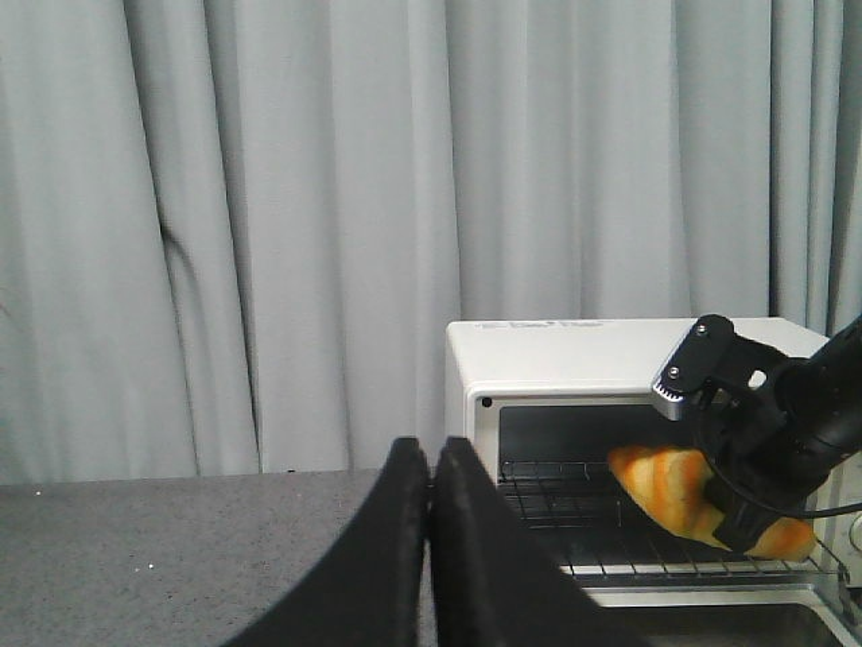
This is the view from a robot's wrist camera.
Considering only straight-line distance, is the whole bread at [663, 479] within 30 centimetres of the gripper's fingertips?
a. No
b. Yes

a

Could you work out how the oven at [543, 394] must move to reach the whole bread at [663, 479], in terms of the camera's left/right, up/down and forward/back?
a. 9.5 centimetres left, 6.8 centimetres down and 2.0 centimetres forward
b. 9.5 centimetres right, 6.8 centimetres down and 2.0 centimetres forward
c. 9.5 centimetres left, 6.8 centimetres up and 2.0 centimetres forward
d. 9.5 centimetres right, 6.8 centimetres up and 2.0 centimetres forward

b

